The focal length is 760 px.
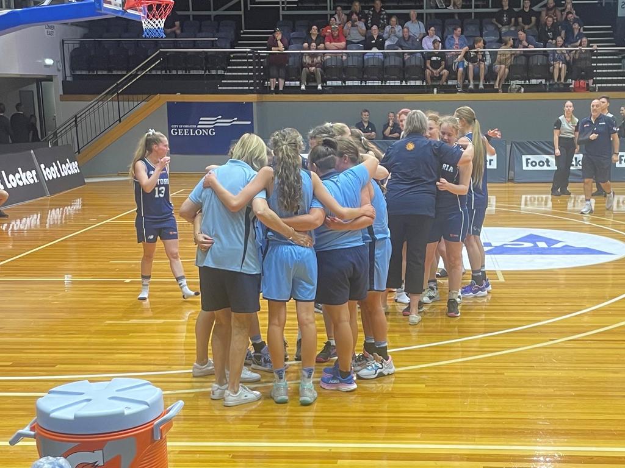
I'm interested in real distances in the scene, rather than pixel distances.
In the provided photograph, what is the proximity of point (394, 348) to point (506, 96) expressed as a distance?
1382cm

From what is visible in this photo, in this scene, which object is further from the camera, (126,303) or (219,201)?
(126,303)

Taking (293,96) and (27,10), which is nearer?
(27,10)

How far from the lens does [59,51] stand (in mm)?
20656

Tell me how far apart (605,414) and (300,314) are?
1.98 m

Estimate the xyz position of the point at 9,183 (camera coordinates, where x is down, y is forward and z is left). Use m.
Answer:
(-0.97, 14.38, 5.76)

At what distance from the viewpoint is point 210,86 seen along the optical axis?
20.0 meters

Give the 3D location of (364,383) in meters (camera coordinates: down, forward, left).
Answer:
(1.05, 5.29, -0.36)

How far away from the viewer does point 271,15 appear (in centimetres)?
2369

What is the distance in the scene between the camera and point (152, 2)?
1162cm

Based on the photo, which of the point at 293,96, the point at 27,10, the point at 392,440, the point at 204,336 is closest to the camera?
the point at 392,440

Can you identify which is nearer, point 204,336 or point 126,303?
point 204,336

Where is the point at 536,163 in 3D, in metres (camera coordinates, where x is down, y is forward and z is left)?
(-1.57, 16.88, -5.01)

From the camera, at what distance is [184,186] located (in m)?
17.2

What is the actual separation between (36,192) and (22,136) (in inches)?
189

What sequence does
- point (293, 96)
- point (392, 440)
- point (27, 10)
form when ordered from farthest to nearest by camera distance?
1. point (293, 96)
2. point (27, 10)
3. point (392, 440)

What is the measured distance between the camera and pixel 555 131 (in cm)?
1428

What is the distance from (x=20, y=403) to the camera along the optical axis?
5.07m

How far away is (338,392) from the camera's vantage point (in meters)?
5.11

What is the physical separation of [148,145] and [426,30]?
1545cm

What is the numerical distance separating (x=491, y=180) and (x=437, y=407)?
12835 mm

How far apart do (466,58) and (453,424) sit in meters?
15.4

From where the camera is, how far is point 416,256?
6.22m
